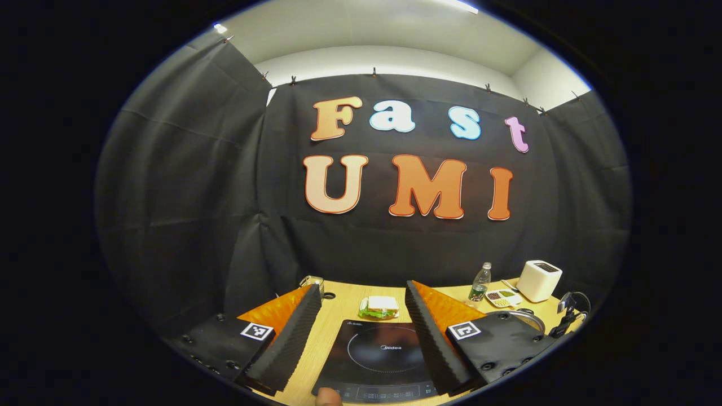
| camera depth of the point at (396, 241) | 0.769 meters. |
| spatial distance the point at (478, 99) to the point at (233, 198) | 1.326 meters. |
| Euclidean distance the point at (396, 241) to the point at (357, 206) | 0.247 meters. |
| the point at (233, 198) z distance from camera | 0.636 meters. |
